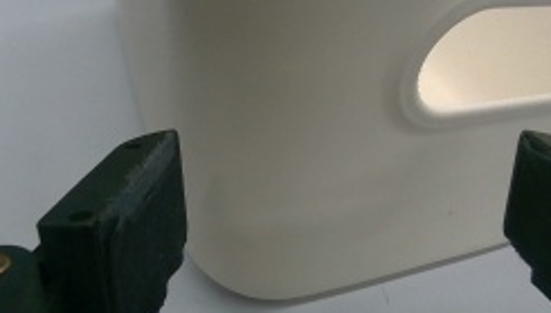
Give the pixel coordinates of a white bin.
[376, 82]
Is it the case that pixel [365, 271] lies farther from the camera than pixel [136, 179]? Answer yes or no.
Yes.
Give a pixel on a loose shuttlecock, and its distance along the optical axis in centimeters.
The camera can't see the loose shuttlecock from here.
